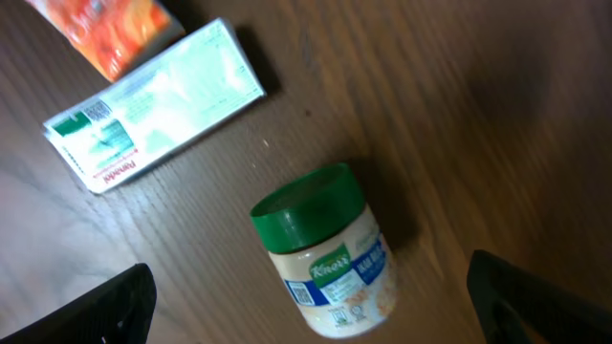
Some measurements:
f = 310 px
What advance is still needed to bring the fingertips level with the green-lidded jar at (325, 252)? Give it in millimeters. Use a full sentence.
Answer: The green-lidded jar at (325, 252) lies ahead of the gripper tips, along the gripper axis, by 52 millimeters.
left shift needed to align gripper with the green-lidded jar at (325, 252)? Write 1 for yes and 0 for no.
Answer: 0
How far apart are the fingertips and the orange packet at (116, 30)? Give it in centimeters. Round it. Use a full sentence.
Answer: The distance separating the orange packet at (116, 30) from the fingertips is 17 centimeters.
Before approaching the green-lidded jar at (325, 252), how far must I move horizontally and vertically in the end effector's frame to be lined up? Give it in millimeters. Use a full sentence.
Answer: To line the gripper up with the green-lidded jar at (325, 252) in its own frame, it should move 11 millimeters right and 30 millimeters down.
